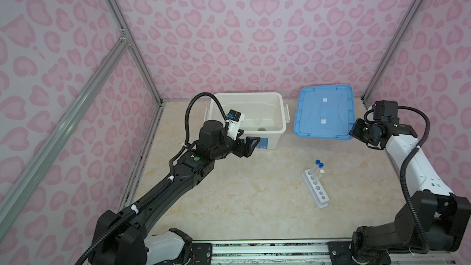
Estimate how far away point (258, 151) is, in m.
1.01
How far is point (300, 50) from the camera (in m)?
1.04
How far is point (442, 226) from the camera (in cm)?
43.9
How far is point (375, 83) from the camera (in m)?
1.15
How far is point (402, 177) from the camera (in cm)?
44.8
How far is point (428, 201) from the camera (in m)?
0.42
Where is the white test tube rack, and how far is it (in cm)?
(322, 200), 82.7 cm
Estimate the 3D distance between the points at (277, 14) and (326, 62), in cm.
36.3
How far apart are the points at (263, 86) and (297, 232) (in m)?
0.73
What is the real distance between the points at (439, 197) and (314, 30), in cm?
77.0
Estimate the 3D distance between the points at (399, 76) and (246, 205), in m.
0.90
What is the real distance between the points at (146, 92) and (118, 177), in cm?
45.1
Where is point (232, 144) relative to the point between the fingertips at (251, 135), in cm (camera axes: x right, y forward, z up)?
-6.0, -9.7, -2.1
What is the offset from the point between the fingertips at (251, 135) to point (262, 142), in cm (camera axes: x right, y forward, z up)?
4.9, 16.0, -4.4
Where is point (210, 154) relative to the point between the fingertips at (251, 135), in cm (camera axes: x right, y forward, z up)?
-11.4, -17.8, -3.9
